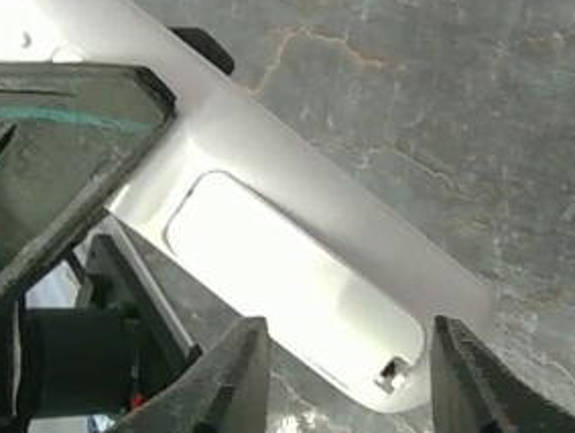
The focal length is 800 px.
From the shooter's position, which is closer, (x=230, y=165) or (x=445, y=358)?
(x=445, y=358)

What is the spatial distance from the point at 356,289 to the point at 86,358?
0.309 meters

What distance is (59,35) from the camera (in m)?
0.171

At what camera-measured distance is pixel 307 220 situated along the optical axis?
17.1cm

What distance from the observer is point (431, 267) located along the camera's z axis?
17.8 cm

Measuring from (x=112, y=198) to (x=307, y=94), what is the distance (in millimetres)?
192

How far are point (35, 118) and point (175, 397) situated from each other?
0.286ft

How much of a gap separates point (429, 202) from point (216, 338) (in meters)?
0.171

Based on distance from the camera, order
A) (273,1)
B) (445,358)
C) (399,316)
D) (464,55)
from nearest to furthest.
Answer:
(445,358) → (399,316) → (464,55) → (273,1)

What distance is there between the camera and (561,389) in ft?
0.764

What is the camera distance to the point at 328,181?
0.577ft

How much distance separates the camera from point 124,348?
0.459 meters

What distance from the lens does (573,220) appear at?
23.5 cm

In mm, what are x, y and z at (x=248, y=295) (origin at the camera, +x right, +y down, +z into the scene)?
(-8, 18, 179)

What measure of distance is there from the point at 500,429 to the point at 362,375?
83mm

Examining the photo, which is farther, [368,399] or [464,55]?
[464,55]

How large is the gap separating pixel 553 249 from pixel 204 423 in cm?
17.3

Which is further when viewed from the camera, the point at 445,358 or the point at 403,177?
the point at 403,177

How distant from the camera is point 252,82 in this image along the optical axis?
0.405 metres

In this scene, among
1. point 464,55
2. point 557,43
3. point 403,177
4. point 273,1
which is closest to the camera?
point 557,43

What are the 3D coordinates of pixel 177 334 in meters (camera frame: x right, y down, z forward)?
(-0.061, 0.066, 0.452)

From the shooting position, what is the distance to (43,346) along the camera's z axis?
433 mm

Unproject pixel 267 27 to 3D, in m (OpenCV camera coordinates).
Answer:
(-0.009, -0.093, 0.397)
